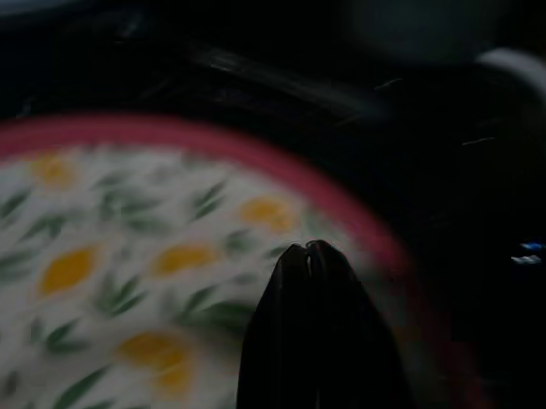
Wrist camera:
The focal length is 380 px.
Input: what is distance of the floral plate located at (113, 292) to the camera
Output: 4.9 inches
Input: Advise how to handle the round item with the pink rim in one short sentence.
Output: Grip it gently by the rim and keep it steady so it doesn't slip.
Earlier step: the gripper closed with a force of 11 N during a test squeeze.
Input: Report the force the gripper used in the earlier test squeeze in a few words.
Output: 11 N
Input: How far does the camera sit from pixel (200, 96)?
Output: 8.5 inches
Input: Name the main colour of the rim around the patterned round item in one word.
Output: Pink
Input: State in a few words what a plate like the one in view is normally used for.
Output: serving food
